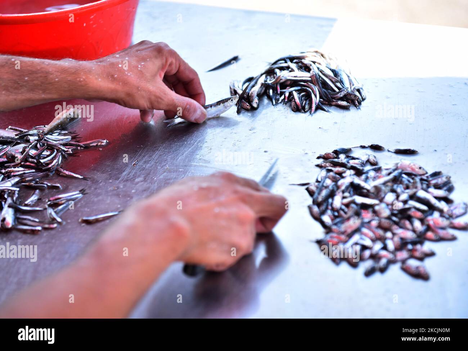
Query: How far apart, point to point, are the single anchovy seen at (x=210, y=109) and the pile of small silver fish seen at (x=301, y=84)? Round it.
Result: Close to 12 centimetres.
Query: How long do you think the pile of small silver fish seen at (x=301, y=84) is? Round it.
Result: I'd say 17 centimetres.
